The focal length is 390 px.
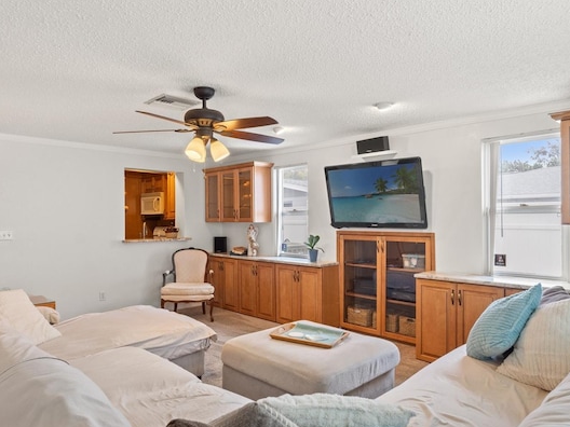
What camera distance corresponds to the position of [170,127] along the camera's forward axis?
407cm

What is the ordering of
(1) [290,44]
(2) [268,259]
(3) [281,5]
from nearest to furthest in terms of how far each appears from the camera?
(3) [281,5]
(1) [290,44]
(2) [268,259]

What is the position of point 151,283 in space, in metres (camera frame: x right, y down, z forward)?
(-1.97, 1.03, 5.66)

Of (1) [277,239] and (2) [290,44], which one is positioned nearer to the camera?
(2) [290,44]

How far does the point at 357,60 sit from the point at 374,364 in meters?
1.94

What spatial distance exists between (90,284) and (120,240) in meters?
0.68

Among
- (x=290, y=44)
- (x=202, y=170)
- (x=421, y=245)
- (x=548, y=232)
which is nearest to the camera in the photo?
(x=290, y=44)

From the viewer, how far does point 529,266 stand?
3.63 meters

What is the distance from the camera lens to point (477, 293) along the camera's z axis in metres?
3.37

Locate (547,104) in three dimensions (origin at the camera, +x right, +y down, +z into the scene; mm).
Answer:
(2264, -945, 3396)

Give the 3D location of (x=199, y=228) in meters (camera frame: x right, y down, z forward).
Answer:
(-1.40, 0.24, 6.25)

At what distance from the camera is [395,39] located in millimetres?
2113

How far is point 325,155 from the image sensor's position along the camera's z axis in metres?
5.08

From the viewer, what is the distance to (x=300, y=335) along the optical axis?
2.82 meters

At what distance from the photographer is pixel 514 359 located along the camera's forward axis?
2.07m

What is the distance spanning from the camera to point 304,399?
122cm

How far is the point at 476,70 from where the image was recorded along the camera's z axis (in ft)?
8.50

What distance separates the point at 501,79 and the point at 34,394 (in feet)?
10.3

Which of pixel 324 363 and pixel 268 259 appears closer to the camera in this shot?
pixel 324 363

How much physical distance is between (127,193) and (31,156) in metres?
2.51

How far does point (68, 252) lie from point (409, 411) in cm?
469

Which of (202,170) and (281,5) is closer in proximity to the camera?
(281,5)

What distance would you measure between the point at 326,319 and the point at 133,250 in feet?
9.43
